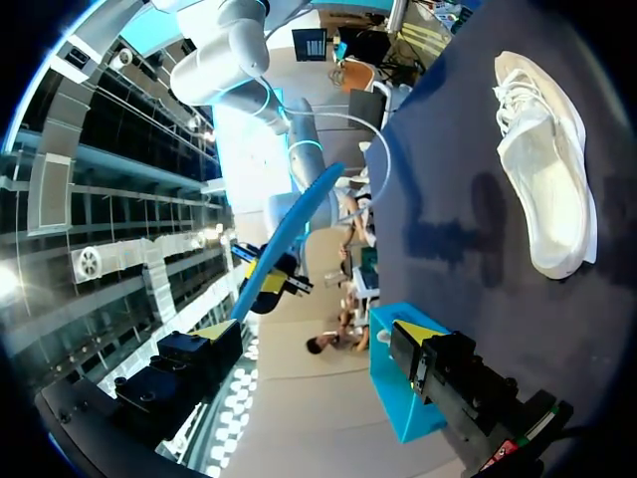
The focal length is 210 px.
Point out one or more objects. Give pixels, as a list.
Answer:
- sneaker (547,169)

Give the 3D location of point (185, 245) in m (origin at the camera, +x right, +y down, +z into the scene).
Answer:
(-3.448, 0.043, 4.781)

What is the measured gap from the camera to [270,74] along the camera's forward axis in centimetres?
179.6

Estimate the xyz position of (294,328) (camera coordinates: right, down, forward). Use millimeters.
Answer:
(-307, 1143, 2691)

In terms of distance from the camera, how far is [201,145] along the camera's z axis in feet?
17.917

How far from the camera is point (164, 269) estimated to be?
3829 mm

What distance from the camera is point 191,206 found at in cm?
548.1

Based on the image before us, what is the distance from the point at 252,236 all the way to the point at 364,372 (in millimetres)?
2069

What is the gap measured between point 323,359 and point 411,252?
2164mm

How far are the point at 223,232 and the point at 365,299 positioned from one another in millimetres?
6241

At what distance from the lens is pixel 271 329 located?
2.653 m

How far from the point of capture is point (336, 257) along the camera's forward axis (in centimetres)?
244.5

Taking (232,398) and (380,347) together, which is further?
(232,398)

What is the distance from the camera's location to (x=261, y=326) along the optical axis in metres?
2.671

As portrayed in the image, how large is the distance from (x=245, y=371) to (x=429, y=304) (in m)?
6.451

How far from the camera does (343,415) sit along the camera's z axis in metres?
1.493

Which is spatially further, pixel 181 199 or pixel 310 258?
pixel 181 199

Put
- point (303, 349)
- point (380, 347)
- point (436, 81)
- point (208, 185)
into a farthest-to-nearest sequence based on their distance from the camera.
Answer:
point (208, 185) > point (303, 349) > point (380, 347) > point (436, 81)
